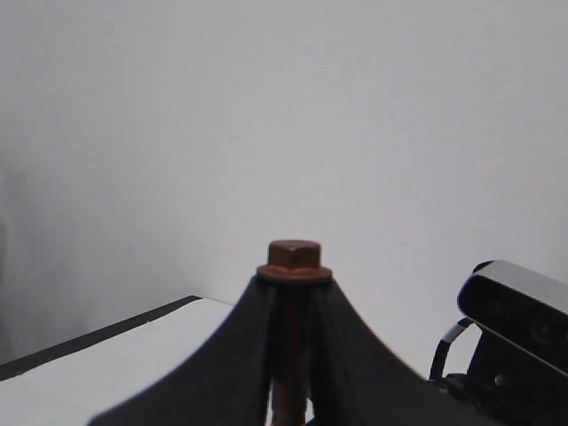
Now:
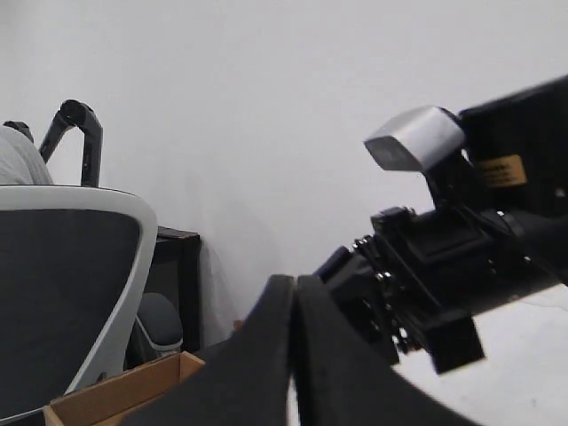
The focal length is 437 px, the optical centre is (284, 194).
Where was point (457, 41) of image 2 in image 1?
[280, 77]
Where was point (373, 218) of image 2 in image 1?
moved
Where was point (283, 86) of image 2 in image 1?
[97, 81]
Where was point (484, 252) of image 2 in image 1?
moved
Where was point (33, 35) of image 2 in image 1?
out of view
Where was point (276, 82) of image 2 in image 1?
[89, 75]
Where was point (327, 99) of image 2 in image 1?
[146, 106]
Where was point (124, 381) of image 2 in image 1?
out of view
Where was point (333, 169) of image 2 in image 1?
[145, 182]
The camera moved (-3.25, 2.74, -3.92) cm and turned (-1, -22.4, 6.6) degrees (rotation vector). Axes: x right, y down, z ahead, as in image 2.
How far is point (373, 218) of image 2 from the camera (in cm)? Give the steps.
In image 1: it moved, so can't triangulate
Depth ≈ 24.8 cm
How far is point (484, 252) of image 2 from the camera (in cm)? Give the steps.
In image 1: it moved, so can't triangulate
Depth ≈ 22.1 cm
